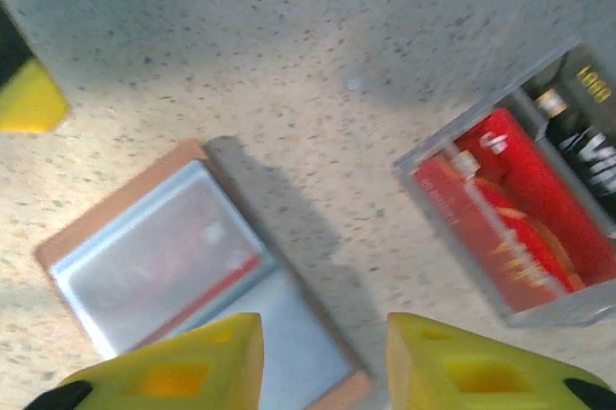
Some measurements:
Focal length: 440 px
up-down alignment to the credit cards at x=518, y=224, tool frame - down by 0.03 m
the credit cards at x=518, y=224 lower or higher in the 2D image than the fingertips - higher
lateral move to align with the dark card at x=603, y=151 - right by 0.12 m
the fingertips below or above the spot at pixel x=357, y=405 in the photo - above
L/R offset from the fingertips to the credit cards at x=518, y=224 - right by 0.08 m
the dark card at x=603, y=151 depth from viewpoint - 0.18 m
